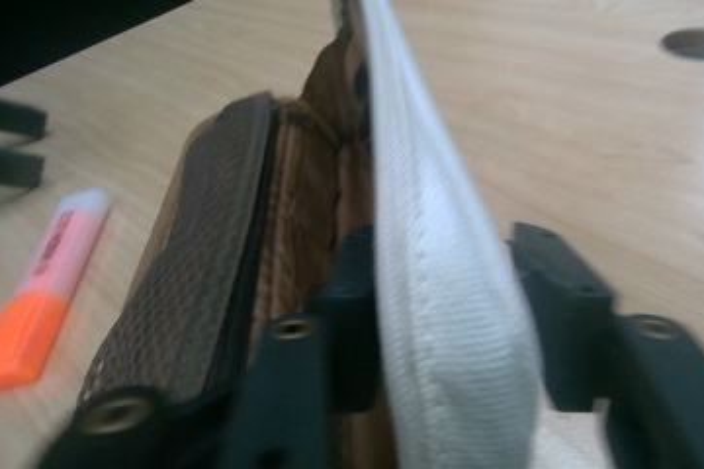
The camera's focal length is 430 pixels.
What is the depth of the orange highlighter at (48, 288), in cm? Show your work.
Actual size ≈ 2.4 cm
Endpoints: (24, 278), (69, 297)
Size in pixels = √((69 - 24)² + (297 - 278)²) = 49 px
Distance = focal length × actual size / size in pixels = 430 × 2.4 / 49 = 21.1 cm
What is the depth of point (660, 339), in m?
0.07
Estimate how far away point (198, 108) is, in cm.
33.4
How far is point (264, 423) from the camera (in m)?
0.05
